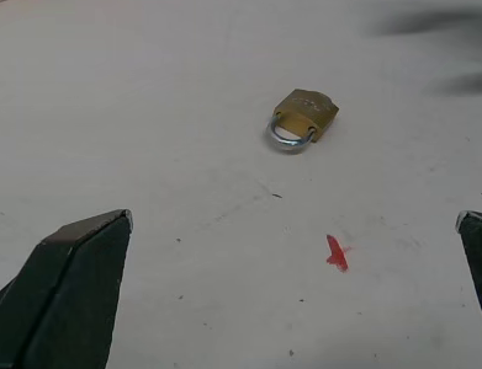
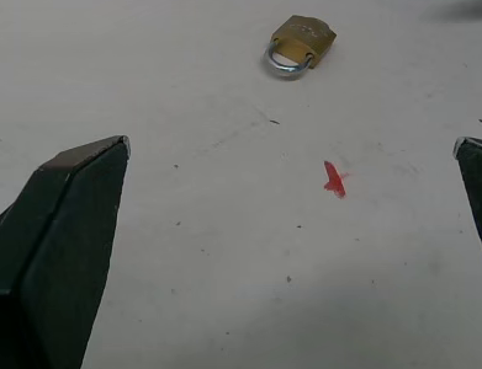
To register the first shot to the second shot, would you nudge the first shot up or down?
Up.

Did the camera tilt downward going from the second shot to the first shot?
No.

